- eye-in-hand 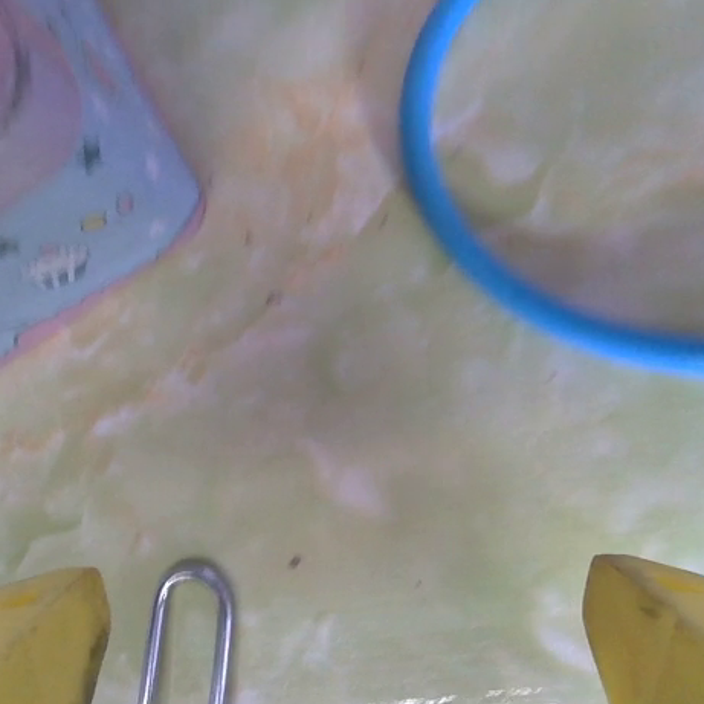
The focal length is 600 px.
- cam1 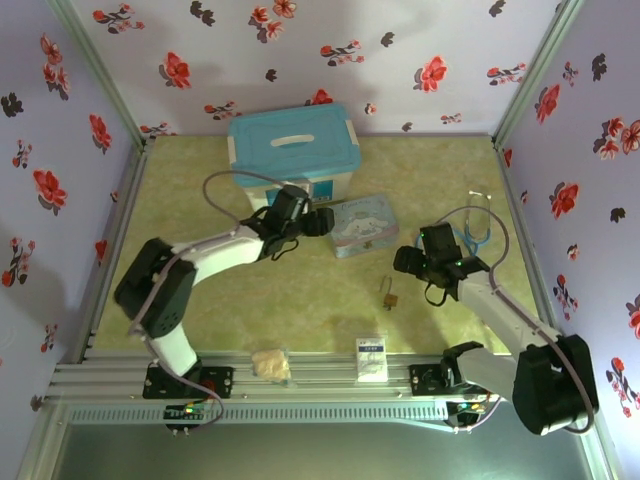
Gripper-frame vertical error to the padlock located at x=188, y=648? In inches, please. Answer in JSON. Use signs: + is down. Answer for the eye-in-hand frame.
{"down_in": 2.8}
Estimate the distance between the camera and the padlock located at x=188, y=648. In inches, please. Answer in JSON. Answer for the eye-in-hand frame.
{"value_in": 6.6}
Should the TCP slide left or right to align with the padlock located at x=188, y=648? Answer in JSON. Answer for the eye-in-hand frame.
{"value": "left"}
